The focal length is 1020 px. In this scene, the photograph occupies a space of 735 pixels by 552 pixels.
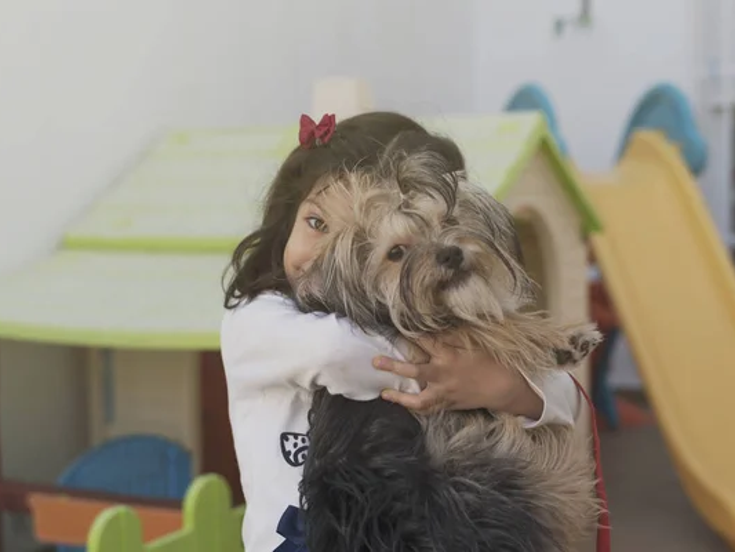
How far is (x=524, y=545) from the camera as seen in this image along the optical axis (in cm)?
101

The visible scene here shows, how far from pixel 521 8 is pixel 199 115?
2.38 metres

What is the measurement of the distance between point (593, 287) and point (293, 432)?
3.00m

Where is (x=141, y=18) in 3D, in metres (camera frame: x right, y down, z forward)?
(-0.65, -0.74, 2.91)

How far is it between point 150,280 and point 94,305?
0.17 metres

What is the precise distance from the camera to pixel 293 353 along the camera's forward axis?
3.71ft

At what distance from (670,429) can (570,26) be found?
263 cm

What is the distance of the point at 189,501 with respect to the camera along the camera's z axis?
172 centimetres

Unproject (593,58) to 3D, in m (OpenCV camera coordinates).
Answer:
(1.08, -1.04, 4.87)

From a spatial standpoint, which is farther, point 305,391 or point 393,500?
point 305,391

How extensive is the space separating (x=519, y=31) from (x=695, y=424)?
2674 mm

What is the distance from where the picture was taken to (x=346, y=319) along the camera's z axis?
3.62ft

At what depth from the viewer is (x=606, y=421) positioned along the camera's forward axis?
398cm

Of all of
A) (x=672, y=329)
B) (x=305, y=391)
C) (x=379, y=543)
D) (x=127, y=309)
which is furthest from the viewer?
(x=672, y=329)

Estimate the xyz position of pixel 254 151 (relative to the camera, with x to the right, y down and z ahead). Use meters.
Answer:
(-0.30, -0.33, 2.73)

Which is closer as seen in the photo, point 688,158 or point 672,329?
point 672,329

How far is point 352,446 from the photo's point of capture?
1051 millimetres

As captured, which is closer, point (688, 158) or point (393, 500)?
point (393, 500)

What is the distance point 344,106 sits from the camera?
2.50 m

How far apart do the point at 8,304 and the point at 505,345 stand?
1.44 metres

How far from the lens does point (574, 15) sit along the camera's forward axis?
16.0 ft

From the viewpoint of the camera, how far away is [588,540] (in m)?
1.22

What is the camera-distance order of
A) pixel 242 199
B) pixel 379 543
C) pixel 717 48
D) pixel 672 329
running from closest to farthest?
pixel 379 543 → pixel 242 199 → pixel 672 329 → pixel 717 48
